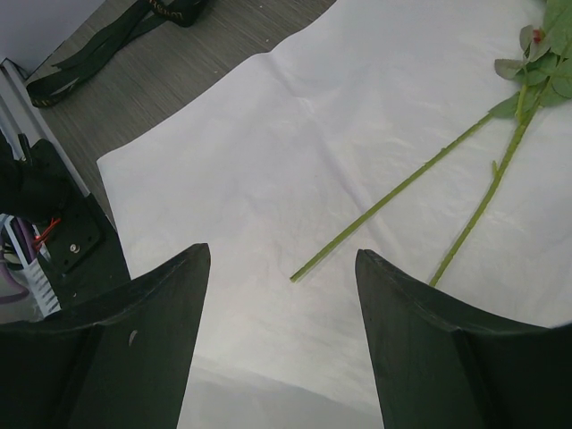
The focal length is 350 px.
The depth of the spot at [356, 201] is 32.9 cm.
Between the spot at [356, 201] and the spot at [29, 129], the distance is 48.6 cm.
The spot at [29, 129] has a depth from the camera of 50.4 cm.
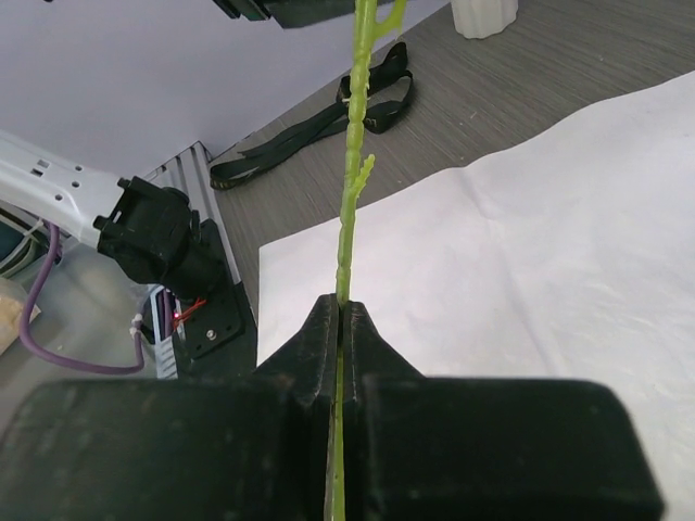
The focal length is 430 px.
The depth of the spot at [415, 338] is 37.1 cm.
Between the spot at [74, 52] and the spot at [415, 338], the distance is 59.3 cm.
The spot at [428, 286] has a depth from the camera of 39.4 cm.
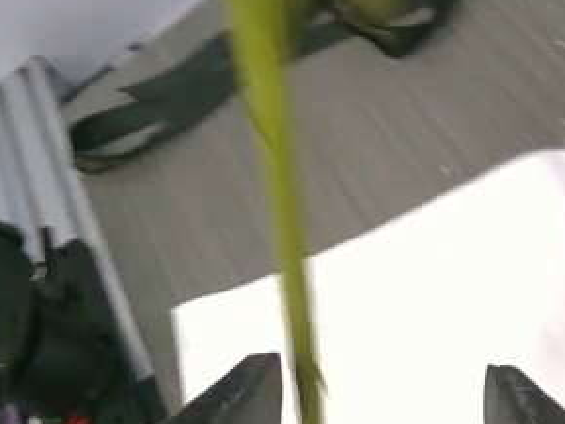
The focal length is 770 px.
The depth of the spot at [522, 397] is 11.5 cm.
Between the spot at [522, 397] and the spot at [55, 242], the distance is 50.3 cm.
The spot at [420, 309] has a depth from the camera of 40.6 cm.
